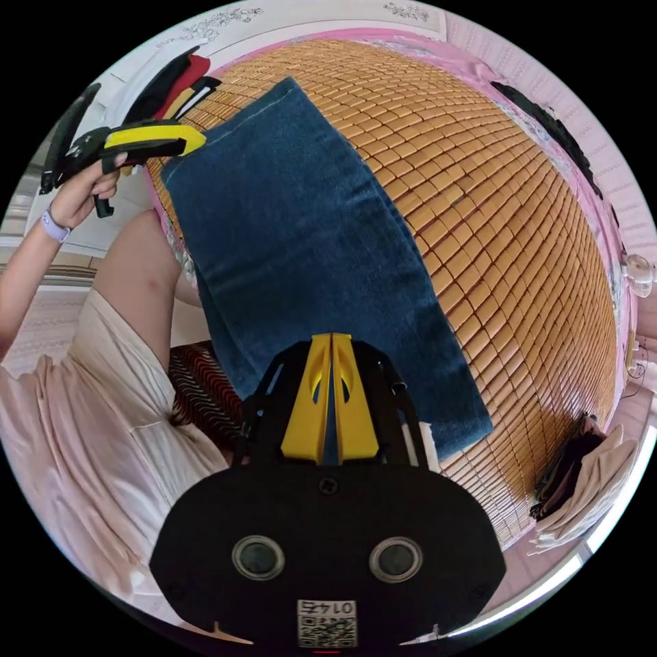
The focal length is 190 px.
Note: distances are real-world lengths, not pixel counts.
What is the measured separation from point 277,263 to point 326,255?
55 millimetres

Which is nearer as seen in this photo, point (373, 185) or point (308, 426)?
point (308, 426)

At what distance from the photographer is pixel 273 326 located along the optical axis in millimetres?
208

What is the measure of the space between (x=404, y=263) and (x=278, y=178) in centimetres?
18.4

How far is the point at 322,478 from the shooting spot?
45 mm

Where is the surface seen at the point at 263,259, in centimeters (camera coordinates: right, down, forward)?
(-7.4, -8.5, 20.0)

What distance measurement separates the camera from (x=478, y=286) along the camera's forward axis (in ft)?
0.67

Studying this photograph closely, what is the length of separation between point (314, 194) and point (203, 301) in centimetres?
18.8

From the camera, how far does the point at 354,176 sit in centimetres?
18.3

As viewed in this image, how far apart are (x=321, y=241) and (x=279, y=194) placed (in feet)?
0.27

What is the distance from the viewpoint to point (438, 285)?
0.682 ft

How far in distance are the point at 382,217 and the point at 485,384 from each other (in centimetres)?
26.6

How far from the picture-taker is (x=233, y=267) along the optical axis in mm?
203

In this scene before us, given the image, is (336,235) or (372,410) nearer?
(372,410)

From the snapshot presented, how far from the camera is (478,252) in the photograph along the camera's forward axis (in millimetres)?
201

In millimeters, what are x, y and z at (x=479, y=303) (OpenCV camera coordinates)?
(200, -41, 207)

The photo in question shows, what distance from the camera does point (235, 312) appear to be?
209 mm

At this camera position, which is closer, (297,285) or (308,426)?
(308,426)

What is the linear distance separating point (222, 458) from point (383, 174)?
520 mm

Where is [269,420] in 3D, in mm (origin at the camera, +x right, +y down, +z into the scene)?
(-23, 33, 67)

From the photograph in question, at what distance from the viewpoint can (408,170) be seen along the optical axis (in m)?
0.19
